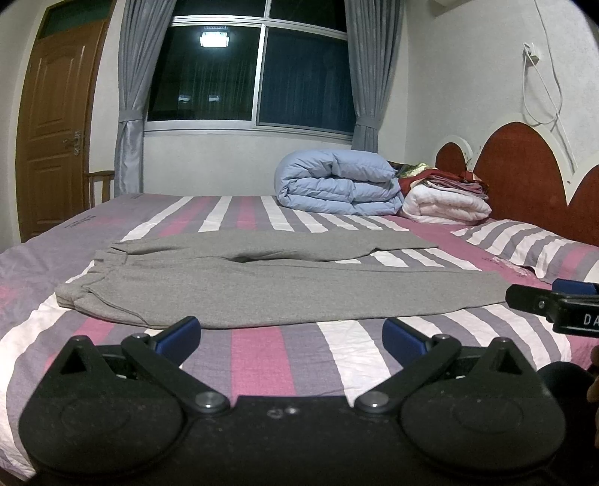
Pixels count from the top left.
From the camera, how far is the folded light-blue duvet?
About 44.3 in.
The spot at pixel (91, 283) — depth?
The camera is 13.6 in from the spot at pixel (91, 283).
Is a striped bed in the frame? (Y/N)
Y
